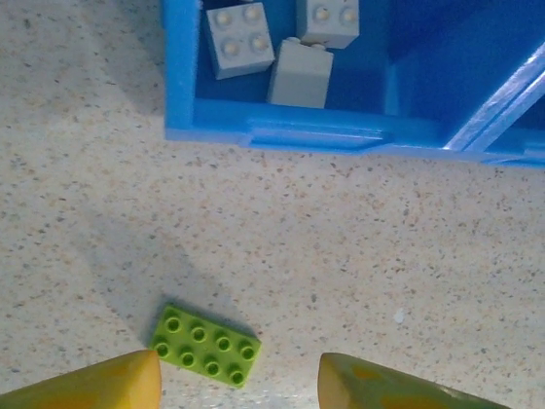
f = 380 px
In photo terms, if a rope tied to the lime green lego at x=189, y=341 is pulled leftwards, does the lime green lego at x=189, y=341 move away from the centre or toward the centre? Away from the centre.
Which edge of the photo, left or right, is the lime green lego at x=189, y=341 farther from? Right.
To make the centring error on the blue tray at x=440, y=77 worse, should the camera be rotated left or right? Left.
